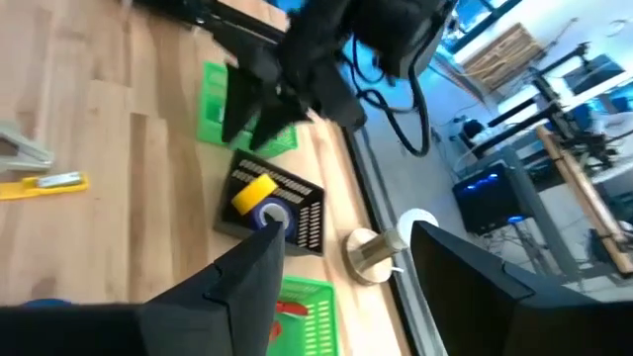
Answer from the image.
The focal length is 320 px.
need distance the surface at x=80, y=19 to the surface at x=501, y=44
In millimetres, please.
5051

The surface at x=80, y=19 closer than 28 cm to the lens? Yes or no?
No

